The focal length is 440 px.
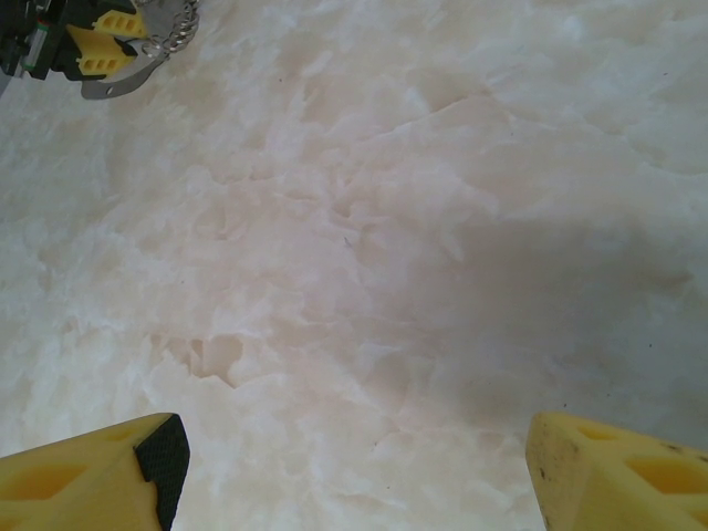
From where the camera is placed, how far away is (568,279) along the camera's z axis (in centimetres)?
17.9

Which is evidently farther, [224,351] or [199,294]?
[199,294]

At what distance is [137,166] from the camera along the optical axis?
35.1 centimetres

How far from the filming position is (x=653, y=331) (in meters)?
0.159

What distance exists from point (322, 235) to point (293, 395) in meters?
0.087

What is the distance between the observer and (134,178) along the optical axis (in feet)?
1.142

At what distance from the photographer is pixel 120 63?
368 mm

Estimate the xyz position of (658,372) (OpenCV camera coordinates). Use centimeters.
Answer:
(10.9, 3.7, 15.4)

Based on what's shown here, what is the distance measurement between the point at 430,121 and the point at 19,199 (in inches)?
16.44

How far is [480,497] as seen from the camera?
0.164 metres

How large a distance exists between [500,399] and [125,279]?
26.1 cm

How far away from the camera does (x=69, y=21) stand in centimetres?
30.7

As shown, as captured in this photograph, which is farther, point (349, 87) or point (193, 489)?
point (349, 87)

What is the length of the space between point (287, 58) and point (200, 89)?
0.276ft

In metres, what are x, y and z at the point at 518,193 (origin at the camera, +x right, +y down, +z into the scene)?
(0.076, -0.036, 0.202)

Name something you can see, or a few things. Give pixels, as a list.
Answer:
- keyring (166, 28)

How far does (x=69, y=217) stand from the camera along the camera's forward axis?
37.1 cm

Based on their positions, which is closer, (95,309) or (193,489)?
(193,489)
